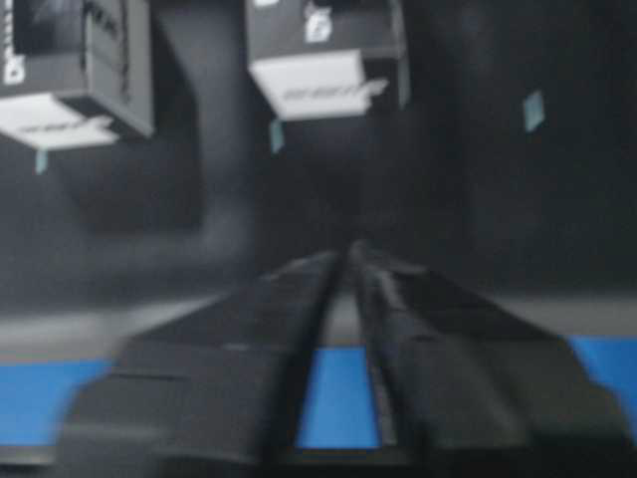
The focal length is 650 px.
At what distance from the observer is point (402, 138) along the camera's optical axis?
242 mm

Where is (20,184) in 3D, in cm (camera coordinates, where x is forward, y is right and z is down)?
(26.5, -12.1, -2.6)

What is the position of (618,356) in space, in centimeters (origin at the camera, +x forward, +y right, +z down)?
(22.0, 10.4, 3.7)

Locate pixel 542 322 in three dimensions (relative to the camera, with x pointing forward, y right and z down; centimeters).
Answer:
(22.5, 8.0, 2.6)

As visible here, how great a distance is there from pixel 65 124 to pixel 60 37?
37 millimetres

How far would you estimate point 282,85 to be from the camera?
8.49 inches

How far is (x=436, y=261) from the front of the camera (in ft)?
0.767

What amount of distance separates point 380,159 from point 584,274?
8.3 cm

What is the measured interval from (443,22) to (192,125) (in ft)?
0.343

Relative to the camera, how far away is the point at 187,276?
24.9 cm

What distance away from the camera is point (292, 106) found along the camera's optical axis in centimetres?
23.6

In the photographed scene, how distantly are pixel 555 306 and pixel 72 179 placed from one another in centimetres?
19.2

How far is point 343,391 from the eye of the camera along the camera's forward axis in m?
0.235

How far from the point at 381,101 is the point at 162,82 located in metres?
0.090

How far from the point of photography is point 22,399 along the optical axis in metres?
0.256

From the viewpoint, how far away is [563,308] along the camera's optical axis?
0.737 ft

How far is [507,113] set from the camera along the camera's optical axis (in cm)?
23.7

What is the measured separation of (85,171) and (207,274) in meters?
0.067
